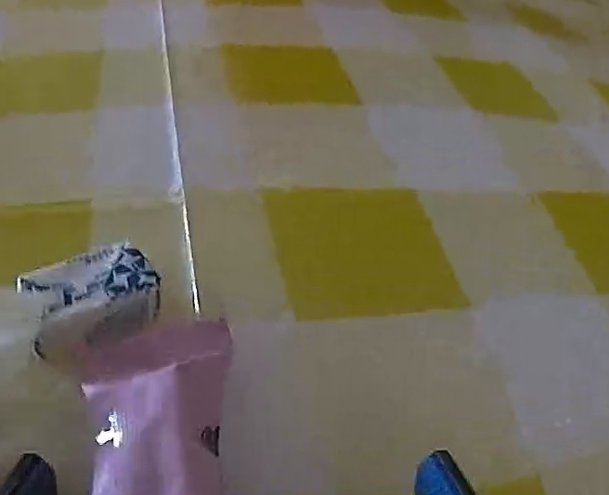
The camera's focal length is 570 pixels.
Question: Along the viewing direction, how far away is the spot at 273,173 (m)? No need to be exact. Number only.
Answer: 0.20

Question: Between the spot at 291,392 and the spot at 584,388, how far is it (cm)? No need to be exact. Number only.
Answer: 9

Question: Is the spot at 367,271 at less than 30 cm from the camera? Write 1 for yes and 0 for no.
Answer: 1

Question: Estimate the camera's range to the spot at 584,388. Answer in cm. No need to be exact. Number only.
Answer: 16

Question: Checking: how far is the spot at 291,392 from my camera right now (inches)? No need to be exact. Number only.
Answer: 5

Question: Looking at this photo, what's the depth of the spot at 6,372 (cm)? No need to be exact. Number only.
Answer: 11

